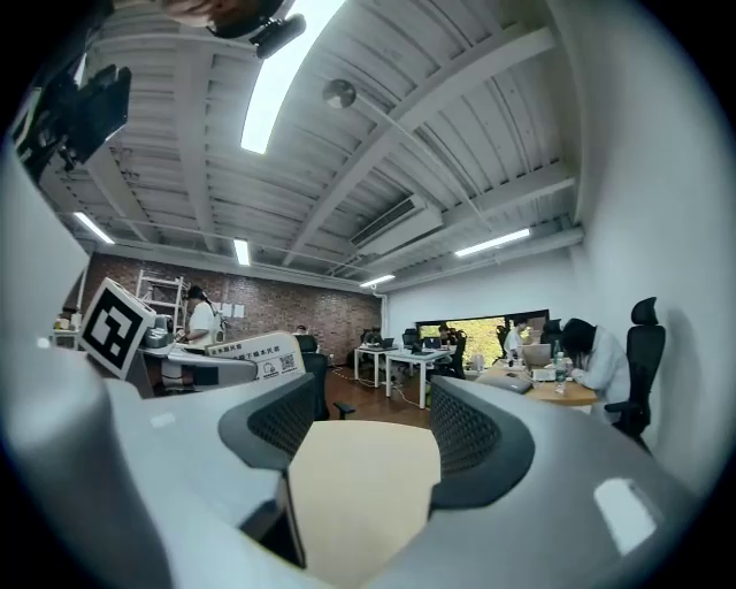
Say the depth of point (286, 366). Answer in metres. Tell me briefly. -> The range from the camera to point (286, 366) is 0.20 meters.
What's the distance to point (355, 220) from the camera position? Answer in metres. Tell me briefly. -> Measured from the camera, point (355, 220) is 2.59 meters away.
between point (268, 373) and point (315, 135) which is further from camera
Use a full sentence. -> Checking point (268, 373) against point (315, 135), the farther from the camera turns out to be point (315, 135).
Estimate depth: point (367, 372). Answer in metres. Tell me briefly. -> The range from the camera to point (367, 372) is 3.92 meters.
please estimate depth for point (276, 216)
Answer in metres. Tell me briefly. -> The picture puts point (276, 216) at a depth of 2.38 meters.
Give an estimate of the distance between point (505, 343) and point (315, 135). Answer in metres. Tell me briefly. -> Going straight from point (505, 343) to point (315, 135) covers 3.70 meters.
